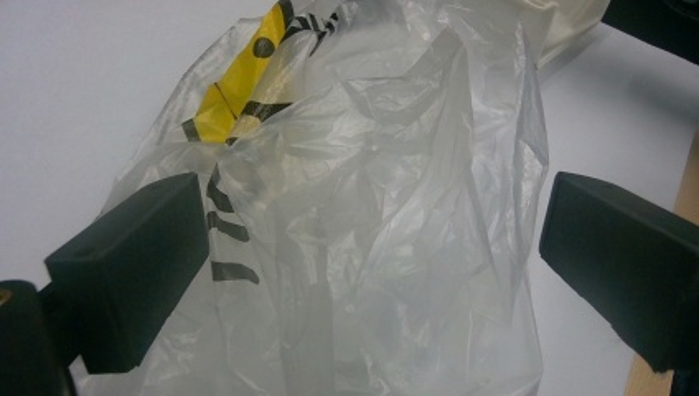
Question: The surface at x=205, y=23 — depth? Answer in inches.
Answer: 13.0in.

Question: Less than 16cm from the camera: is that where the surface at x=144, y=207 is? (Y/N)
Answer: Y.

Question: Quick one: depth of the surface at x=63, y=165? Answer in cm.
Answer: 20.4cm.

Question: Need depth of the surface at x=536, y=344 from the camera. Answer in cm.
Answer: 19.9cm.

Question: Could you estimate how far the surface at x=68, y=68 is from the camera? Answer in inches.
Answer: 10.0in.

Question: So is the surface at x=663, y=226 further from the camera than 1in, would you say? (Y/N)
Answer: Y.

